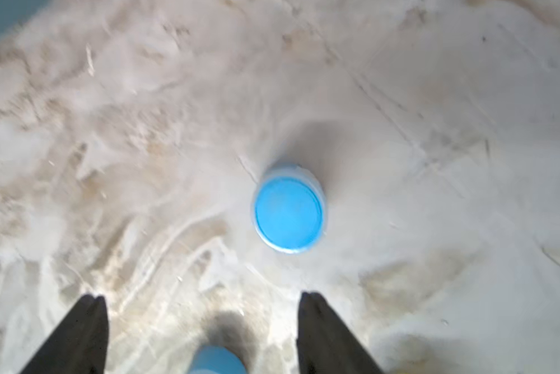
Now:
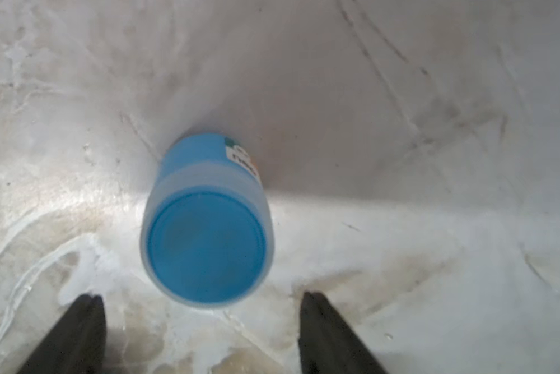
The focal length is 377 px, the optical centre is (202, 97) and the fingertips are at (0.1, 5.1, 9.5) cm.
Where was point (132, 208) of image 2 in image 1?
[243, 216]
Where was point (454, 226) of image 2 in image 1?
[473, 224]
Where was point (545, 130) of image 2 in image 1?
[521, 148]
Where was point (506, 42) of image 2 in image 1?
[471, 92]
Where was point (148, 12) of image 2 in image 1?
[247, 97]
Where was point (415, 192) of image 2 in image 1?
[435, 198]
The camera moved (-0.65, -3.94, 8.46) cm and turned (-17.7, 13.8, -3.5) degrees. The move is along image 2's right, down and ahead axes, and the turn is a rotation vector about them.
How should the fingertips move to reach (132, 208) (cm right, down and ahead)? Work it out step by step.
Same point in image 1: (243, 216)
Lens distortion: small
Without the rotation = (243, 216) rotated by (17.7, -13.8, 3.5) degrees = (148, 95)
Shift in y = 95 − 208 = -113 px
Pixels from centre = 95 − 97 = -2 px
Depth = (focal length × move down − pixels from centre × move ahead) / shift = (377 × (-3.94) − (-2) × 8.46) / (-113) = (-1485.38 − (-16.92)) / (-113) = -1468.46 / (-113) = 13.0 cm
Right of the camera ≈ -2.4 cm
Down from the camera ≈ 3.6 cm
Offset = (right, down, depth) − fingertips = (-2.4, 3.6, 13.0) − (0.1, 5.1, 9.5) = (-2.5, -1.5, 3.5) cm
Between the fingers? no
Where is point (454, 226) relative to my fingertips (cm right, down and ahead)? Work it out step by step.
Same point in image 1: (473, 224)
Lens distortion: small
Without the rotation = (473, 224) rotated by (17.7, -13.8, 3.5) degrees = (340, 106)
Shift in y = 106 − 226 = -120 px
Pixels from centre = 106 − 97 = 9 px
Depth = (focal length × move down − pixels from centre × move ahead) / shift = (377 × (-3.94) − 9 × 8.46) / (-120) = (-1485.38 − 76.14) / (-120) = -1561.52 / (-120) = 13.0 cm
Right of the camera ≈ 8.7 cm
Down from the camera ≈ 4.2 cm
Offset = (right, down, depth) − fingertips = (8.7, 4.2, 13.0) − (0.1, 5.1, 9.5) = (8.6, -0.9, 3.5) cm
Between the fingers? no
